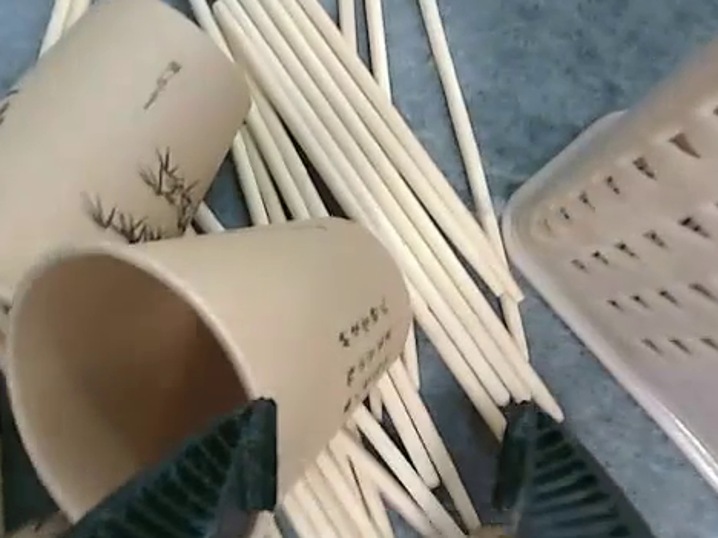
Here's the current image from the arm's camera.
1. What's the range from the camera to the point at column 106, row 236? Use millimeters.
The point at column 106, row 236 sits about 175 millimeters away.
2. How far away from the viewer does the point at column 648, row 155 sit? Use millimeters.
The depth is 146 millimeters.
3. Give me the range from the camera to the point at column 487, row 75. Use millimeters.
250 millimeters or so.
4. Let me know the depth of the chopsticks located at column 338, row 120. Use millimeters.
236 millimeters, roughly.
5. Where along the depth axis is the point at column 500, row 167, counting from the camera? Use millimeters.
Somewhere near 246 millimeters.
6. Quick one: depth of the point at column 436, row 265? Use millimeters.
232 millimeters from the camera.
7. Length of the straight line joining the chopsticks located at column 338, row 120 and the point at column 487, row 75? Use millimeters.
It comes to 57 millimeters.
